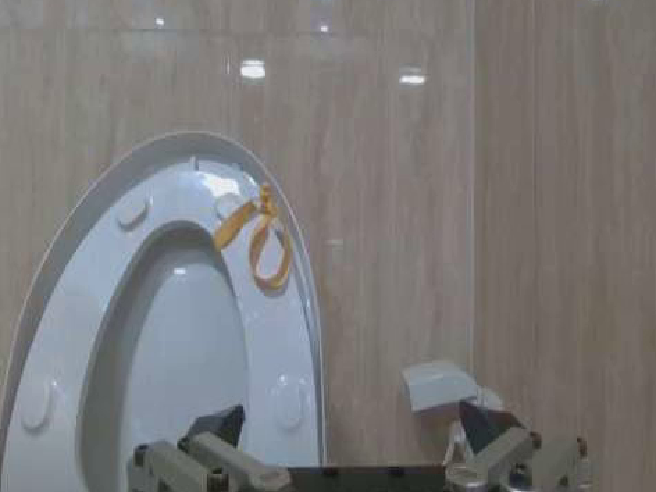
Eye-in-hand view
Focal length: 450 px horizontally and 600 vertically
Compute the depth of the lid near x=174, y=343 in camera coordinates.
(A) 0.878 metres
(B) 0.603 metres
B
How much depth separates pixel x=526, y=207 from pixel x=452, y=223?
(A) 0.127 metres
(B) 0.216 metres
B
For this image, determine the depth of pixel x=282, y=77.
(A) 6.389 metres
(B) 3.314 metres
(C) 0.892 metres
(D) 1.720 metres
C
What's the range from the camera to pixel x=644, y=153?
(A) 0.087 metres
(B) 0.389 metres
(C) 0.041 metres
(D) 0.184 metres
B
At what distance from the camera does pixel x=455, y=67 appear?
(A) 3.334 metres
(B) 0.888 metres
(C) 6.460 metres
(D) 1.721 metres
B
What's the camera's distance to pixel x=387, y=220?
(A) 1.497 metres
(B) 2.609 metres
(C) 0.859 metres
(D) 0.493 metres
C
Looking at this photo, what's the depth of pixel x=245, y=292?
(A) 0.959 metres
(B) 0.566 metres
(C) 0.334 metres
B
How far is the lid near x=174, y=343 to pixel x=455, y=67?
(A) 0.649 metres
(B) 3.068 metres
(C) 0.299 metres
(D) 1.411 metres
A
